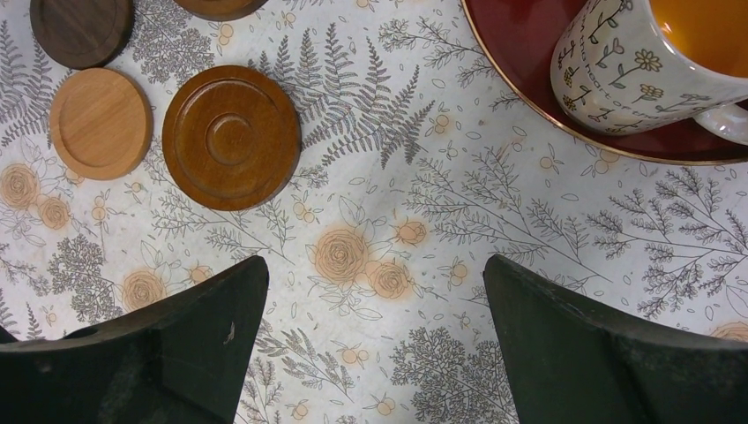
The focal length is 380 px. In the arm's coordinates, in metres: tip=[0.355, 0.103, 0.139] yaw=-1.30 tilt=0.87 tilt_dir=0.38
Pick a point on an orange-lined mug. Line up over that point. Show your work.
Orange-lined mug: pixel (650, 62)
Where the gripper would land: (403, 237)
Offset right in the picture ≈ 0.114 m
Offset up in the picture ≈ 0.082 m
Picture right, in the arm's axes = (cos(yaw), sin(yaw)) = (cos(-1.30), sin(-1.30)) = (0.267, -0.964)
Picture up, in the arm's axes = (-sin(yaw), cos(yaw)) = (0.964, 0.267)
Move = offset right × picture right + offset up × picture up = 0.114 × (0.267, -0.964) + 0.082 × (0.964, 0.267) = (0.109, -0.088) m
Target = tip + move = (0.355, 0.103) + (0.109, -0.088) = (0.464, 0.015) m
Distance to move = √(0.109² + (-0.088)²) = 0.140 m
Lined up to begin with (within 0.02 m)? 0.140 ≥ 0.02, so no
